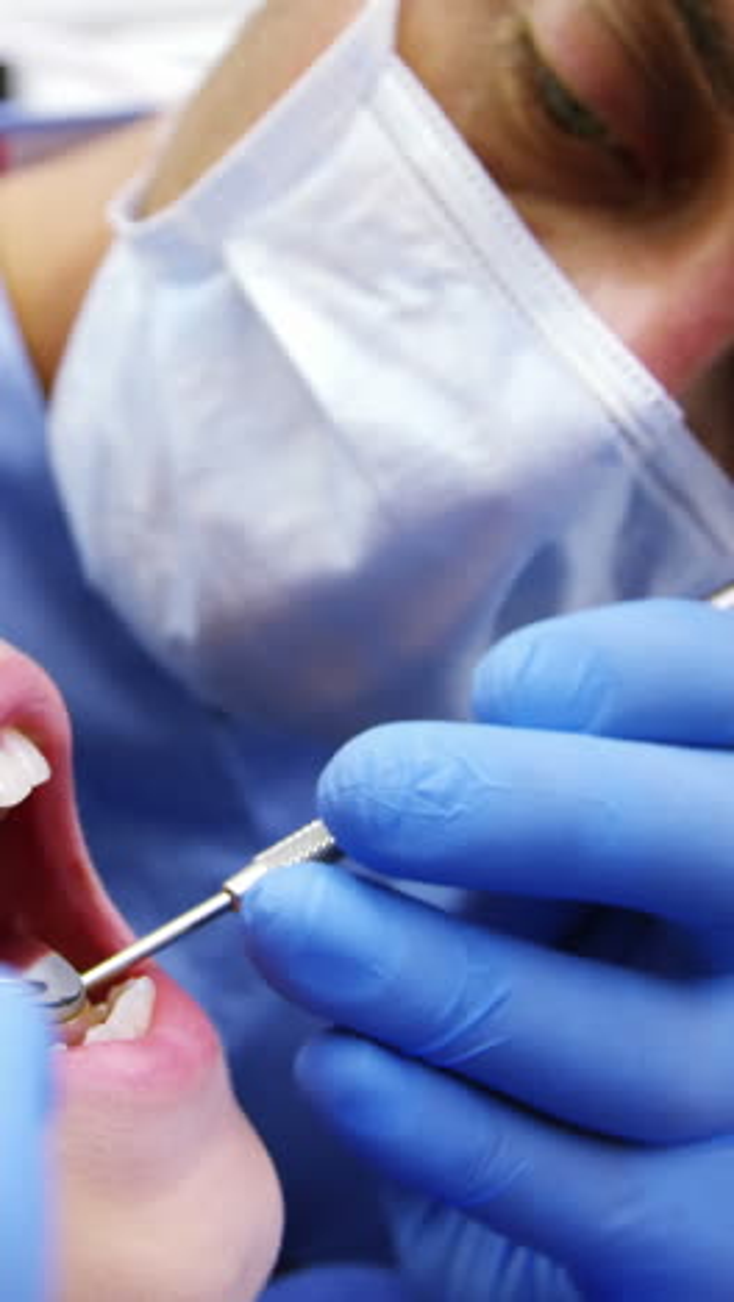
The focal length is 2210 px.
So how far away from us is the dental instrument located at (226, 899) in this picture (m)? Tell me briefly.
Looking through the camera, the dental instrument located at (226, 899) is about 0.31 m away.

